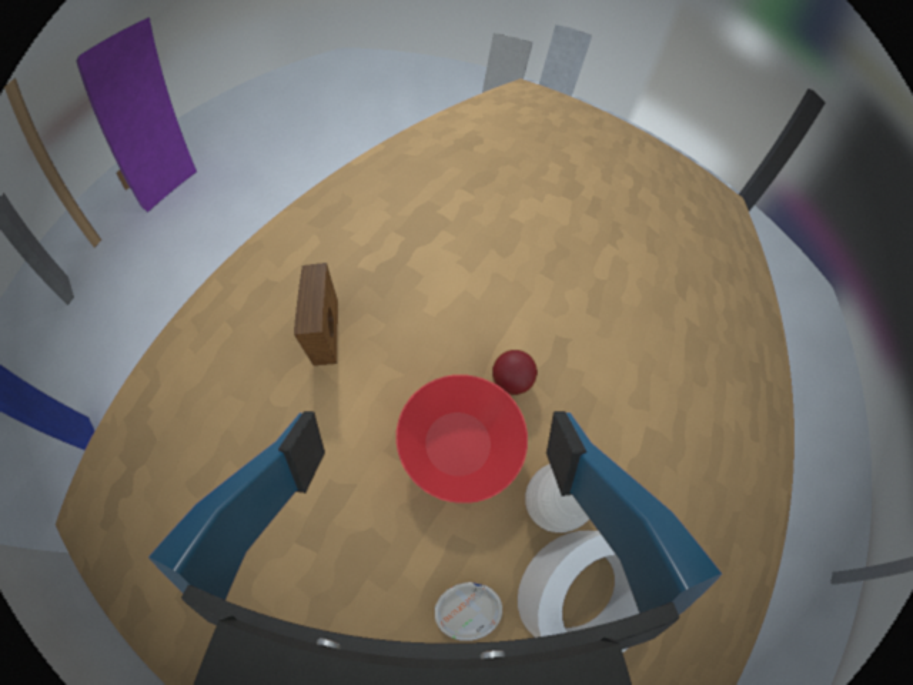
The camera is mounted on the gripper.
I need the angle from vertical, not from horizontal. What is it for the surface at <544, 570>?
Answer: about 0°
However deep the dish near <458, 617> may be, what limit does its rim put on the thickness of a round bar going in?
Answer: about 1.9 inches
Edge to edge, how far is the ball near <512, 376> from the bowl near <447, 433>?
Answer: about 0.4 inches
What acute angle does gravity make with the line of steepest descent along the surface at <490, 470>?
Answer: about 38°
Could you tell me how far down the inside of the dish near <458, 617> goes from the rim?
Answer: about 0.3 inches
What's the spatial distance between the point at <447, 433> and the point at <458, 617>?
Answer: about 6.2 inches
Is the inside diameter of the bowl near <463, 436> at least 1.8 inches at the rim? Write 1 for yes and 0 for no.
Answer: 1
